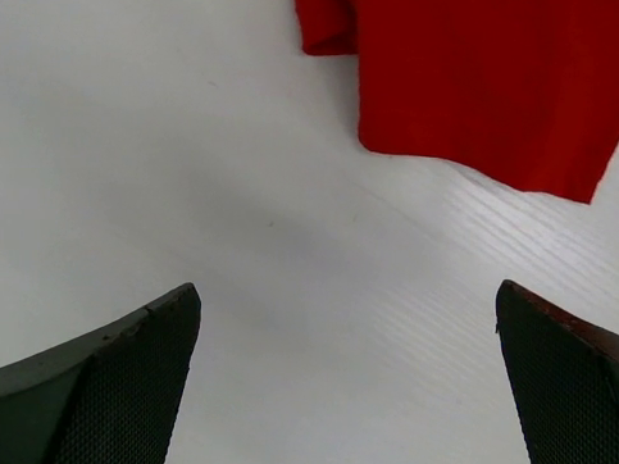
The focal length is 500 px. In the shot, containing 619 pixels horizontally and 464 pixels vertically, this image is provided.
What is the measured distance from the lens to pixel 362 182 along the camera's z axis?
0.248 metres

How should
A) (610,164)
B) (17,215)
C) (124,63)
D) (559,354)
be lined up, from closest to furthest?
(559,354)
(610,164)
(124,63)
(17,215)

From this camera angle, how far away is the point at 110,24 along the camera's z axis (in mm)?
250

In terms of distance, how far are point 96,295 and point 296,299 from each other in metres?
0.110

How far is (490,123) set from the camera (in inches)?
8.78

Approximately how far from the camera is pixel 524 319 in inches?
4.75

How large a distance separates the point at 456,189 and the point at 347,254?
0.064 m

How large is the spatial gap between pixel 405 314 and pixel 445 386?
4.7 centimetres

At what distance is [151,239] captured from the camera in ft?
0.889

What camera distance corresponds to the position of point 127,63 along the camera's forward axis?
25.3 centimetres

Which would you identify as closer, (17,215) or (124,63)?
(124,63)

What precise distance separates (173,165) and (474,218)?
154 millimetres

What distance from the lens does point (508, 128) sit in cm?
22.3

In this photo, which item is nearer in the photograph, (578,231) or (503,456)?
(578,231)

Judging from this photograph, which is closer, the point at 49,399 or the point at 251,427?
the point at 49,399

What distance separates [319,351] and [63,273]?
0.146 meters

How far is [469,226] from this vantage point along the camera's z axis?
245mm

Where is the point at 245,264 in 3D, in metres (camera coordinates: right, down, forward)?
(-0.033, 0.017, 0.266)

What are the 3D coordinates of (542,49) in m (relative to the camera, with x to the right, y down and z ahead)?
(0.101, -0.080, 0.209)

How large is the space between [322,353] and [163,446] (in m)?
0.154

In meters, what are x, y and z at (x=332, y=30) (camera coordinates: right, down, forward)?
(0.011, -0.092, 0.228)

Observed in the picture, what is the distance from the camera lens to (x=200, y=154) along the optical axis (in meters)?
0.257

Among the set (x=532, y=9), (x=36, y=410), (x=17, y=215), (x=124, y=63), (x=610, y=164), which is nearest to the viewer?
(x=36, y=410)
